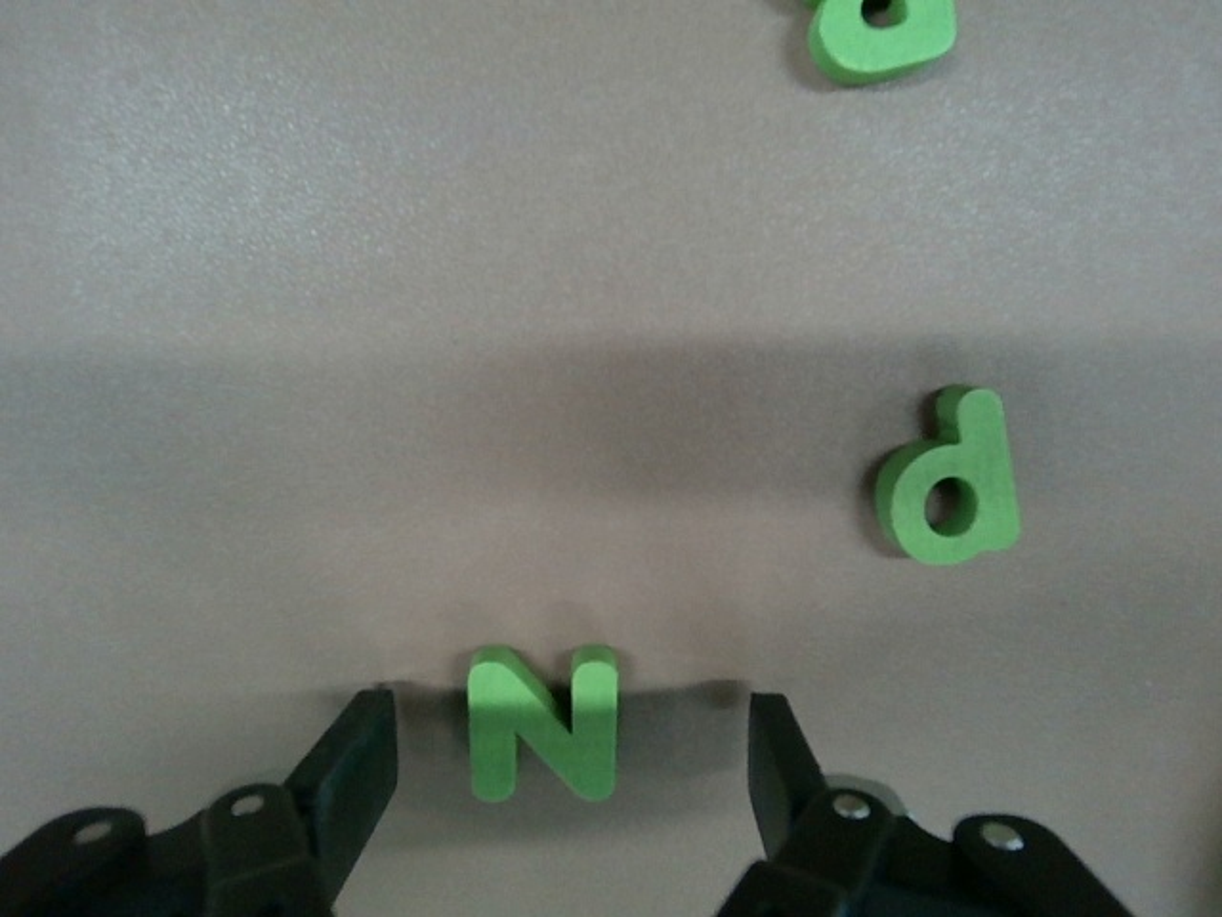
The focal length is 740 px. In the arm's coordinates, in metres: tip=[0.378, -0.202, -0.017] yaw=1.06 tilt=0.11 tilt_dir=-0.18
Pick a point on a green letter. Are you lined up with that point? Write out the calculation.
Green letter: at (510, 705)
Going straight down, the gripper lands at: (570, 746)
Error right in the picture ≈ -0.011 m
Error up in the picture ≈ 0.018 m
Picture right, in the arm's axes = (cos(yaw), sin(yaw)) = (cos(1.06), sin(1.06)) = (0.489, 0.872)
Picture up, in the arm's axes = (-sin(yaw), cos(yaw)) = (-0.872, 0.489)
Move = error right · picture right + error up · picture up = -0.011 · (0.489, 0.872) + 0.018 · (-0.872, 0.489) = (-0.021, -0.001) m
Goal = tip + move = (0.378, -0.202) + (-0.021, -0.001) = (0.357, -0.203) m
Length of the move = √((-0.021)² + (-0.001)²) = 0.021 m
Lined up (within 0.02 m)? 0.021 ≥ 0.02, so no
